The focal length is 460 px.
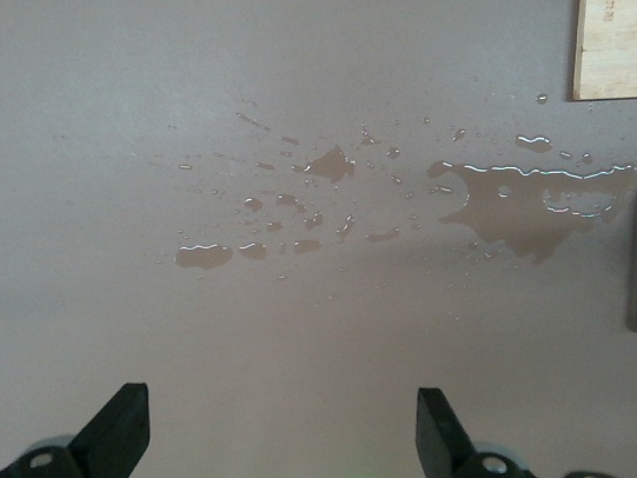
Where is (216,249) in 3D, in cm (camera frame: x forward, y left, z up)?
(58.9, 13.3, -1.3)

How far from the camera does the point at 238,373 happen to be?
63.0 centimetres

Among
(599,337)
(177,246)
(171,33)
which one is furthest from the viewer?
(599,337)

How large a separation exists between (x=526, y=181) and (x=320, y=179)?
0.26 meters

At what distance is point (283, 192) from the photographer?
0.57 meters

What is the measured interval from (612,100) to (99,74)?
0.62m

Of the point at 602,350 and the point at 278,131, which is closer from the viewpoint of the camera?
the point at 278,131

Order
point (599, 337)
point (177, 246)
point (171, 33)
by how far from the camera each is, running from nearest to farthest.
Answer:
point (171, 33) < point (177, 246) < point (599, 337)

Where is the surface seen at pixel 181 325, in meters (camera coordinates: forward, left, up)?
(0.613, 0.185, -0.117)

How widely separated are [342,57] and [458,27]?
0.459 feet

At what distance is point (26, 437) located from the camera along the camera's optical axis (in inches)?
25.49

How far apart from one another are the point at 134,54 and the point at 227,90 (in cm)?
11.6

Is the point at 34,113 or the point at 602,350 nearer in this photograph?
the point at 34,113

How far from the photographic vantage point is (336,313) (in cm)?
61.2

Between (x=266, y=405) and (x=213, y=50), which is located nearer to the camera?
(x=213, y=50)

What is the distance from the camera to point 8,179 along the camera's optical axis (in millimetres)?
563

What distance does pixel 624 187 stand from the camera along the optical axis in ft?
1.90

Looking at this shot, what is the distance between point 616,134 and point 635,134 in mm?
23

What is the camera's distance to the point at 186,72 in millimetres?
538

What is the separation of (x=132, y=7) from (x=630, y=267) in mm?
703

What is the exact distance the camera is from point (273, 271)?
0.60 m

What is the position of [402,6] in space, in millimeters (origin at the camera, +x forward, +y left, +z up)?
(527, -96, 269)

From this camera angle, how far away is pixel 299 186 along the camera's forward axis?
0.57m
